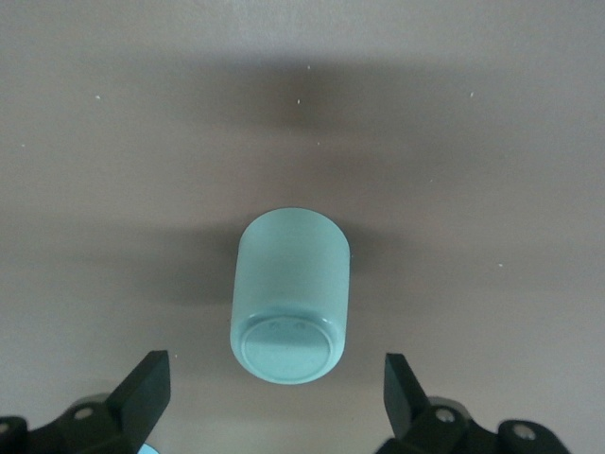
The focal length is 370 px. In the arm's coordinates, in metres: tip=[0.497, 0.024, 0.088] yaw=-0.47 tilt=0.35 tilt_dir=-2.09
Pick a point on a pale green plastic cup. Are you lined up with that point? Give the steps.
Pale green plastic cup: at (290, 293)
Spot straight below the gripper: (282, 339)
Error right in the picture ≈ 0.005 m
Error up in the picture ≈ 0.021 m
Picture right, in the arm's axes = (cos(yaw), sin(yaw)) = (cos(-0.47), sin(-0.47)) = (0.892, -0.453)
Picture up, in the arm's axes = (-sin(yaw), cos(yaw)) = (0.453, 0.892)
Move = error right * picture right + error up * picture up = 0.005 * (0.892, -0.453) + 0.021 * (0.453, 0.892) = (0.014, 0.016) m
Goal = tip + move = (0.497, 0.024) + (0.014, 0.016) = (0.511, 0.040) m
Distance to move = sqrt(0.014^2 + 0.016^2) = 0.021 m
Lined up (within 0.02 m)? 0.021 >= 0.02, so no
